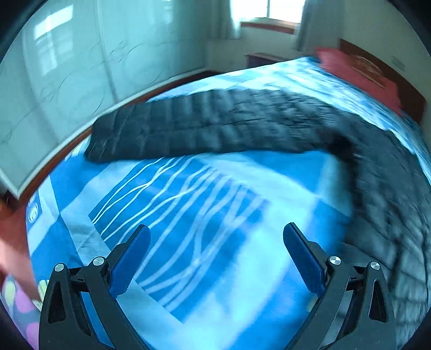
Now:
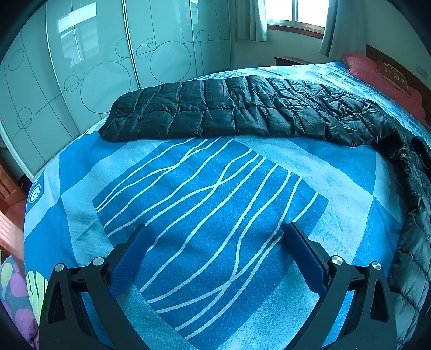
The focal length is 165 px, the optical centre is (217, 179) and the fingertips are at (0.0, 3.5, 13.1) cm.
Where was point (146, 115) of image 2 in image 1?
[122, 137]
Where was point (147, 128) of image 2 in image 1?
[125, 149]
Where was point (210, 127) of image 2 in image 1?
[175, 147]
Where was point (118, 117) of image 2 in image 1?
[99, 139]
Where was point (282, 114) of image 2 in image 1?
[237, 130]
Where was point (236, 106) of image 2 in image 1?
[197, 125]
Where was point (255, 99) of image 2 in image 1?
[215, 116]
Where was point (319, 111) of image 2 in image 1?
[269, 124]
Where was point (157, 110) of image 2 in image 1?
[131, 132]
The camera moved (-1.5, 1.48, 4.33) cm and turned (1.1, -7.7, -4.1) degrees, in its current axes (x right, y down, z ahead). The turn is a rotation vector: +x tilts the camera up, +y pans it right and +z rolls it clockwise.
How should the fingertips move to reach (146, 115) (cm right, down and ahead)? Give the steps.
Same point in image 1: (122, 137)
Lens distortion: too large to triangulate
Depth by eye ≈ 19.0 cm
Right of the camera ≈ -9.4 cm
Down from the camera ≈ -8.4 cm
From the fingertips = (right, down, depth) - fingertips = (-9.4, -8.4, 19.0) - (0.0, 3.5, 13.1) = (-9.4, -11.9, 5.9) cm
Between the fingers? no
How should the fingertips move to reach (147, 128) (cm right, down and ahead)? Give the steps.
Same point in image 1: (125, 149)
Lens distortion: significant, but it mostly cancels in the depth
Without the rotation = (125, 149) rotated by (-1.1, 7.7, 4.1) degrees = (154, 149)
Shift in y = 149 - 128 = 21 px
Pixels from centre = 149 - 179 = -30 px
Depth = (focal length × move down - pixels from centre × move ahead) / shift = (165 × 1.48 - (-30) × 4.33) / 21 = (244.2 - (-129.9)) / 21 = 374.1 / 21 = 17.8 cm
Right of the camera ≈ -8.3 cm
Down from the camera ≈ -6.2 cm
From the fingertips = (right, down, depth) - fingertips = (-8.3, -6.2, 17.8) - (0.0, 3.5, 13.1) = (-8.3, -9.7, 4.7) cm
Between the fingers? no
